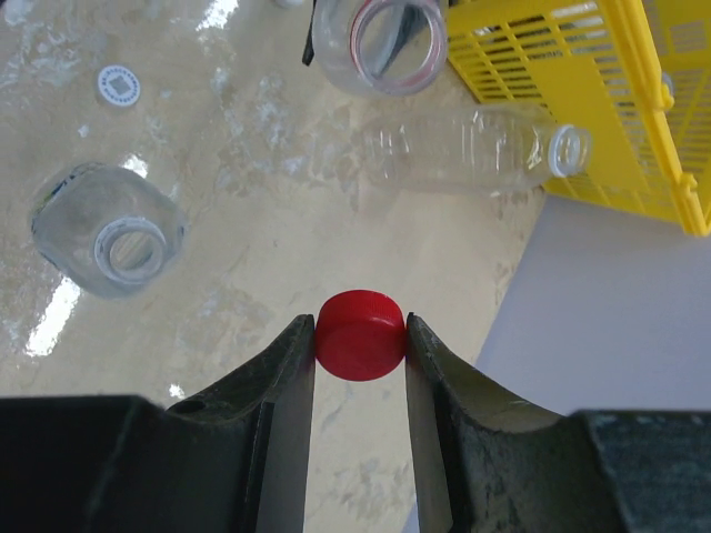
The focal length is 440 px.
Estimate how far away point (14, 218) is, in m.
0.316
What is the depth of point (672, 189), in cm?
50.8
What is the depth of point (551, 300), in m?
0.699
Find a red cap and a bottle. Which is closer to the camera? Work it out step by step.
Red cap: at (361, 333), depth ≈ 13.6 cm
Bottle: at (104, 227), depth ≈ 19.7 cm
Depths: 13.6 < 19.7
Closer: red cap
